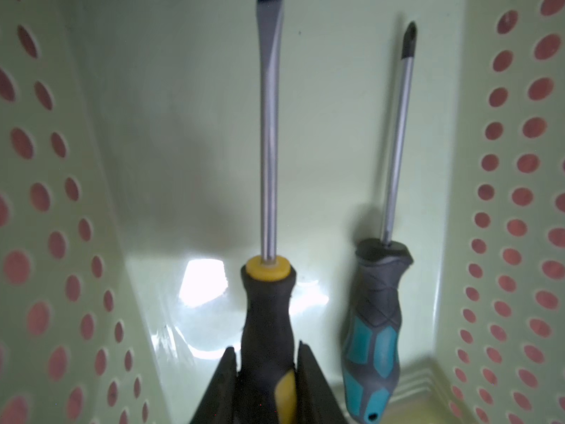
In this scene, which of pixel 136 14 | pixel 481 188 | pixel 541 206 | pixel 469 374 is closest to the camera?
pixel 136 14

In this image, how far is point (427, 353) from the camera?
191mm

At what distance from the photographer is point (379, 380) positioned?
139 mm

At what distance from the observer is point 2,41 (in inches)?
2.58

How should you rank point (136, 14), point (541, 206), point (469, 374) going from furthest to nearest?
point (469, 374)
point (541, 206)
point (136, 14)

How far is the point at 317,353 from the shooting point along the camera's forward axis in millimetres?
164

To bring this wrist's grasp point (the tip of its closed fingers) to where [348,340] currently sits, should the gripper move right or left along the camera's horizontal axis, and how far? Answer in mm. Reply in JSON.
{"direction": "right", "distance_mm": 46}

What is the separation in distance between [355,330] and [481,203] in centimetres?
9.9

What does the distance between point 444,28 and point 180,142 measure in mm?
149

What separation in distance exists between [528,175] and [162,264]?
0.616 ft

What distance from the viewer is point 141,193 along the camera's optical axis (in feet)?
0.36

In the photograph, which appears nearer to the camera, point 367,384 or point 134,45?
point 134,45

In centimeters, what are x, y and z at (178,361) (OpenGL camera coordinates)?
(-6.3, -8.4, -13.7)

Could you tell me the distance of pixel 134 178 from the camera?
4.29 inches

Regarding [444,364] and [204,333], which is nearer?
[204,333]

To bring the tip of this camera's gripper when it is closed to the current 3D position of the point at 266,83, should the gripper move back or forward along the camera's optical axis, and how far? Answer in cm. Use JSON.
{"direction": "back", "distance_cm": 2.7}

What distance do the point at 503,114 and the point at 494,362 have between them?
13.5 cm

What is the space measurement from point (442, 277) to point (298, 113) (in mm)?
147

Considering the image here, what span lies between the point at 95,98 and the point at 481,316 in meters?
0.24

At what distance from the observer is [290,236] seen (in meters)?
0.14

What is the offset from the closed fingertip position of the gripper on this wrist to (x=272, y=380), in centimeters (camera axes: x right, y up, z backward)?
(0.3, 0.5, 2.1)

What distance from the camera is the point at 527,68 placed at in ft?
0.39

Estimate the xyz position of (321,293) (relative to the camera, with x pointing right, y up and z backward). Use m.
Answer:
(0.024, -0.049, -0.153)

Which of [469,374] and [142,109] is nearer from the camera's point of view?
[142,109]

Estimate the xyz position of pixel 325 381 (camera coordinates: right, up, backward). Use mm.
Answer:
(13, -48, -72)

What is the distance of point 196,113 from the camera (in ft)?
0.36

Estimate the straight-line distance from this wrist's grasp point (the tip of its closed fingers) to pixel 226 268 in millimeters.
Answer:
52
